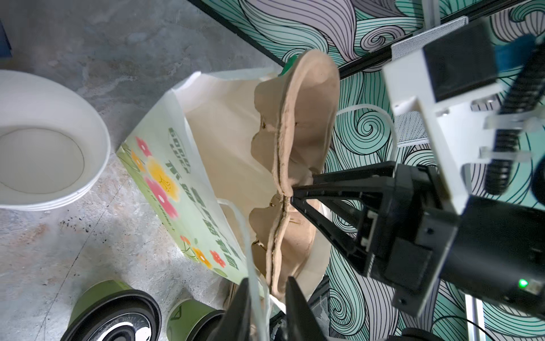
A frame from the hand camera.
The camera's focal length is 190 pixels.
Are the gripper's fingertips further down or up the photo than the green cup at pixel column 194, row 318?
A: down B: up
B
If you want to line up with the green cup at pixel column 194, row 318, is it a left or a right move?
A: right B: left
B
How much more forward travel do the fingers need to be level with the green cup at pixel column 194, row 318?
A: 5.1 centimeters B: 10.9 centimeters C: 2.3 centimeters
B
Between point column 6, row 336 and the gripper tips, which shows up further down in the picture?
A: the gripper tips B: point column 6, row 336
B
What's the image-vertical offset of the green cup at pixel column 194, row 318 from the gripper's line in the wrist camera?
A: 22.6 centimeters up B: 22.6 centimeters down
B
